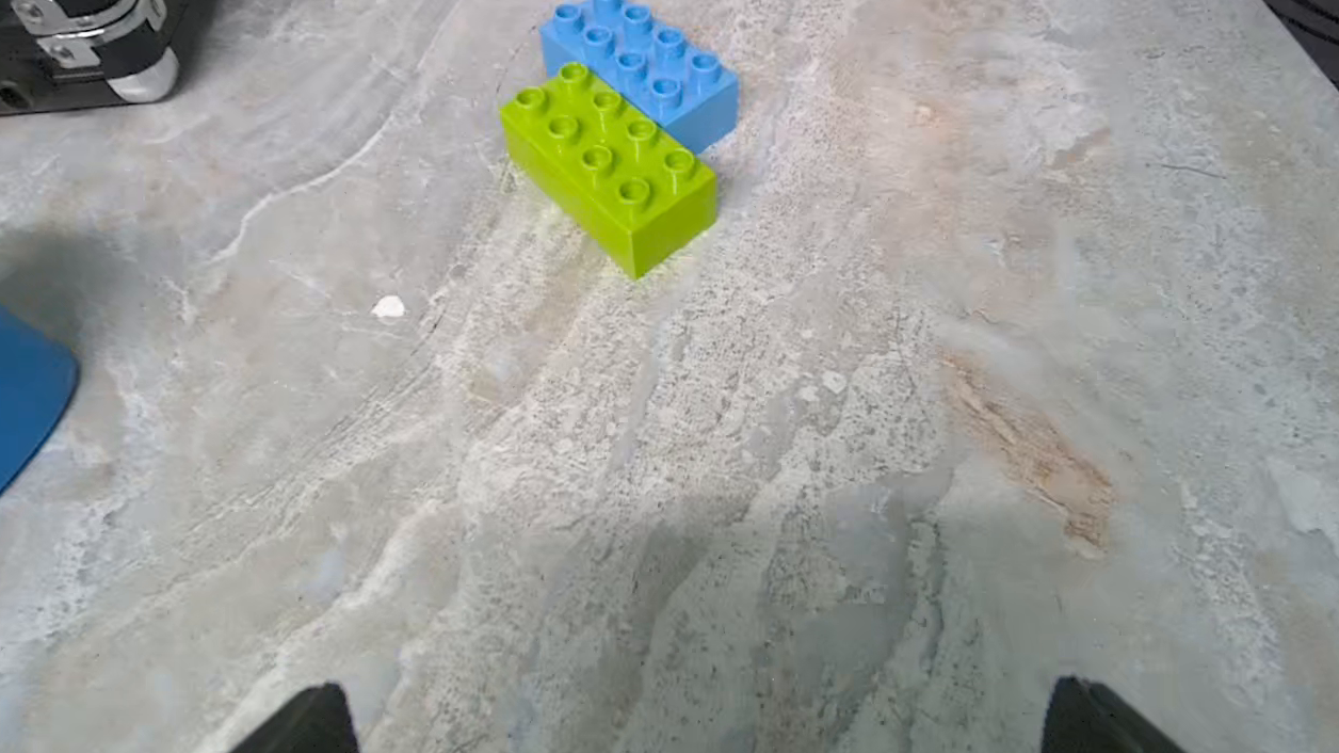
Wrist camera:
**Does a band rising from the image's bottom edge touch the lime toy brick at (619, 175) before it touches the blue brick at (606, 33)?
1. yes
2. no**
1. yes

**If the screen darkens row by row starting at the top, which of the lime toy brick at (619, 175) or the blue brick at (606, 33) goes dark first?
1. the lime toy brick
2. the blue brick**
2. the blue brick

